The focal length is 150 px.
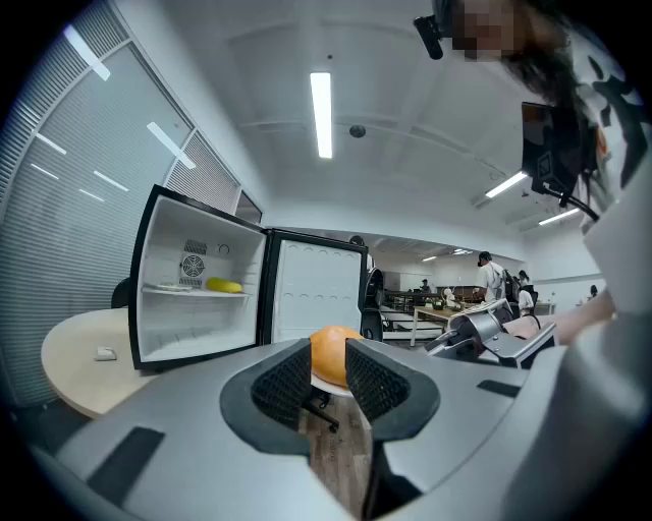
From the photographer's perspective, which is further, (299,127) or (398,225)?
(398,225)

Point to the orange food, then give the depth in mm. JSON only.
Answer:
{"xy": [328, 352], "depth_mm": 156}

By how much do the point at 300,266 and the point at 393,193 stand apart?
307.5 centimetres

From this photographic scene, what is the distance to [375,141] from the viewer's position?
7.276 ft

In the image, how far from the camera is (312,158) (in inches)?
106.93

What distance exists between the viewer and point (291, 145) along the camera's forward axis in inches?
94.64

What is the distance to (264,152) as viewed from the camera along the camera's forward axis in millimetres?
2405

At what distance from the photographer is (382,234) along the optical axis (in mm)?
2830

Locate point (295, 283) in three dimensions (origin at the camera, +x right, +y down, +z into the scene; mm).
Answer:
(-114, 83, 552)

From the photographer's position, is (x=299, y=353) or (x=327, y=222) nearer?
(x=299, y=353)

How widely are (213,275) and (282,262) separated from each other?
313 millimetres

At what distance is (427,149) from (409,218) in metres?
1.370

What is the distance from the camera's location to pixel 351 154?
8.388ft

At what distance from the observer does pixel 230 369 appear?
0.192ft

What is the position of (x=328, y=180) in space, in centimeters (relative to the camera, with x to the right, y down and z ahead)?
(2.6, -164.6, 293.2)

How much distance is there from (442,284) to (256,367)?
203.84 inches

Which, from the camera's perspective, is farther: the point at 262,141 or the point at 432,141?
the point at 262,141

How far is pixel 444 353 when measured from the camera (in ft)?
0.428
